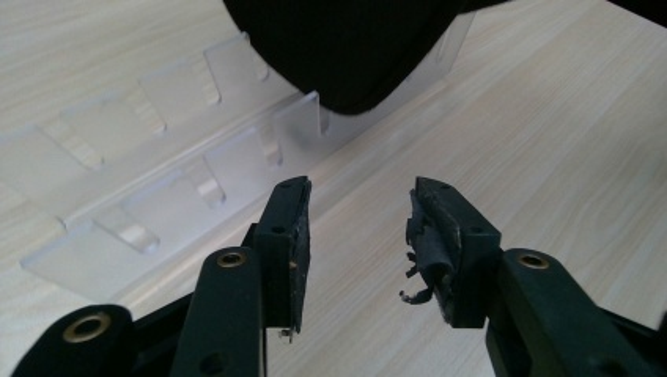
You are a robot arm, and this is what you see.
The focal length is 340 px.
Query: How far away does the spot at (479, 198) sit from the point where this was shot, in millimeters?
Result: Its depth is about 231 mm.
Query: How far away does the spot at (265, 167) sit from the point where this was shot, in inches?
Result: 7.5 in.
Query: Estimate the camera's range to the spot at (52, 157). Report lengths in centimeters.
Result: I'd estimate 17.0 cm.
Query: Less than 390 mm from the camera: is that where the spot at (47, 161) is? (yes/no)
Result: yes
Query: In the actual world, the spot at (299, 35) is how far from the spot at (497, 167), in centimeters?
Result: 16.7 cm
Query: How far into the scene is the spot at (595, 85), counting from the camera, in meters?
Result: Close to 0.305 m.
